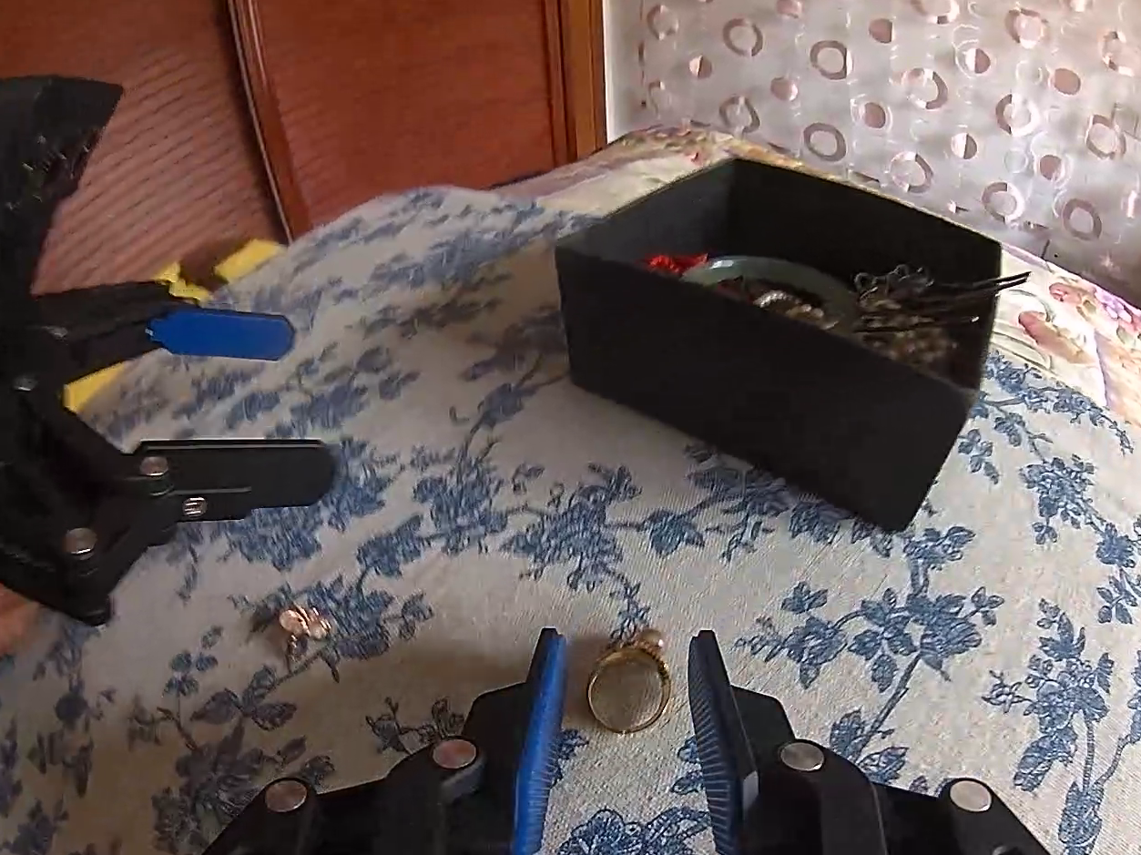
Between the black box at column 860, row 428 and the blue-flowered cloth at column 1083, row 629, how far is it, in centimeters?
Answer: Roughly 10.1 cm
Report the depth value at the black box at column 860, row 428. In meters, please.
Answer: Roughly 0.138 m
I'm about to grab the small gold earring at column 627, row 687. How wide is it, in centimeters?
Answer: Roughly 2.0 cm
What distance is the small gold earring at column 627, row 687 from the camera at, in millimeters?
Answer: Roughly 128 mm
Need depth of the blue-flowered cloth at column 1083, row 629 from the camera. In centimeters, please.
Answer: Roughly 13.0 cm
